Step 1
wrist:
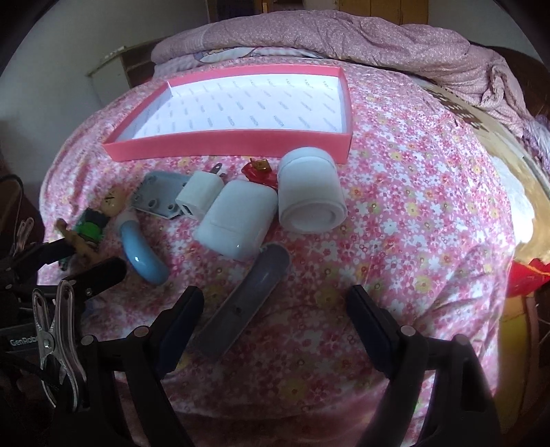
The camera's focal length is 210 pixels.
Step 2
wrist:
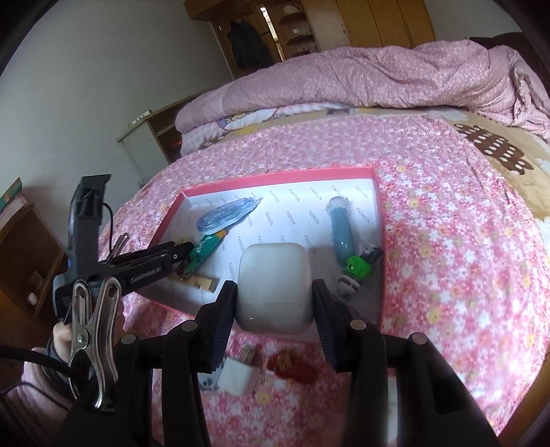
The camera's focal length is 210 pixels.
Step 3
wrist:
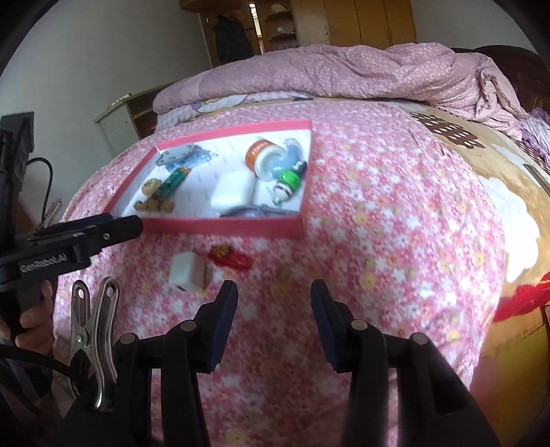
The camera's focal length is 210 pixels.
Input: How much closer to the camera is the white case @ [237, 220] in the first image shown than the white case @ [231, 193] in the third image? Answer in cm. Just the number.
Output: 7.2
